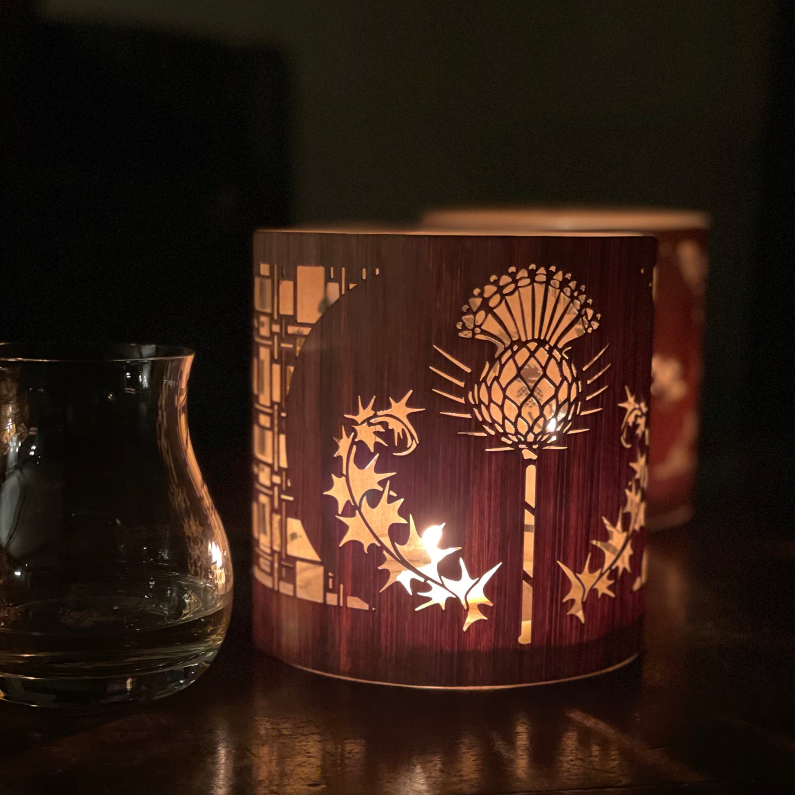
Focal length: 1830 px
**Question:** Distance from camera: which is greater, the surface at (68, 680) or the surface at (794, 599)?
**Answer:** the surface at (794, 599)

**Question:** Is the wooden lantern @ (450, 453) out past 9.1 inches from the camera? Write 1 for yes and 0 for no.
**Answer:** 1

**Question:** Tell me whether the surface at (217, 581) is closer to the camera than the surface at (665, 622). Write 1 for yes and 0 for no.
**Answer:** 1

